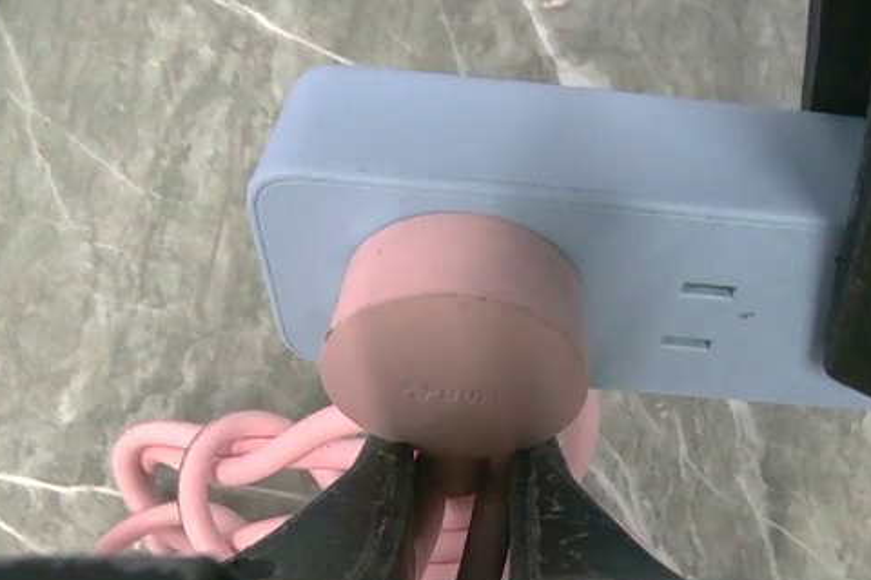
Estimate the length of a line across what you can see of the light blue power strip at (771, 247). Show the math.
Real span ~ 4.7 cm
Edge pixels: (757, 399), (785, 110)
Span in the image = sqrt((785 - 757)**2 + (399 - 110)**2) = 290 px
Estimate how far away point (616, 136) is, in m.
0.107
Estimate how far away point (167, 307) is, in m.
0.274
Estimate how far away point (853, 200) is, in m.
0.098
